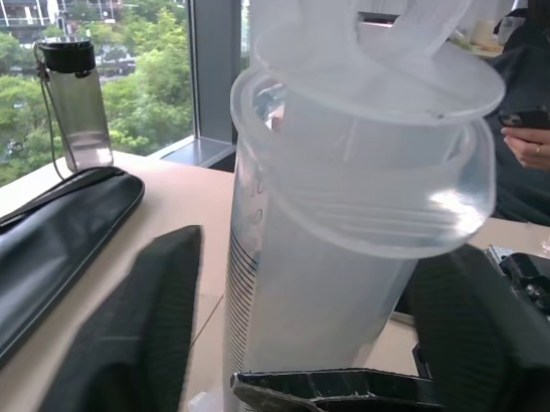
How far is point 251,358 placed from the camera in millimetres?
113

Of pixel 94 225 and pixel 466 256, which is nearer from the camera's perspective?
pixel 466 256

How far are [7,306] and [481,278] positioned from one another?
38.6cm

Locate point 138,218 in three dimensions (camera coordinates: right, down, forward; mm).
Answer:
(-184, 17, 525)

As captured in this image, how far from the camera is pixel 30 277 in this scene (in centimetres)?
36.9

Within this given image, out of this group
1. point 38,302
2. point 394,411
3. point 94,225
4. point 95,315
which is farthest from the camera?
point 94,225

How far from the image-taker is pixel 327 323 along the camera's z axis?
0.318 ft

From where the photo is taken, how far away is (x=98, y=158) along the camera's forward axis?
556mm

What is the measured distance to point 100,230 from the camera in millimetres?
448

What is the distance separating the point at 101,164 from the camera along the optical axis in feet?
1.844

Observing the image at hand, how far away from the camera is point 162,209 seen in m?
0.552

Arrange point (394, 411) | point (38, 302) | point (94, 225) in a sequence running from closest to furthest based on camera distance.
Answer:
point (394, 411), point (38, 302), point (94, 225)

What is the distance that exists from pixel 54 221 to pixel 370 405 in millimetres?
464

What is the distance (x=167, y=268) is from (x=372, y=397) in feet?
0.181

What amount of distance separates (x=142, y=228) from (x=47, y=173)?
0.889 feet

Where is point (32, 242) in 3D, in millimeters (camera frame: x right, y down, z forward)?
(-263, 40, 417)

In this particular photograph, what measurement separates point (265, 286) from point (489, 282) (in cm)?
4.8

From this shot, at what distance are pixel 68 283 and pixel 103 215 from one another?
0.404ft

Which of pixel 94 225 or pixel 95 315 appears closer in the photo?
pixel 95 315

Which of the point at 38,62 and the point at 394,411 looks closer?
the point at 394,411

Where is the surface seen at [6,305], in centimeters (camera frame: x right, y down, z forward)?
(-23.7, 8.9, 33.7)

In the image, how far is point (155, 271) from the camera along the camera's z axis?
0.073 meters

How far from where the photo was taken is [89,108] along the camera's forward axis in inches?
20.66
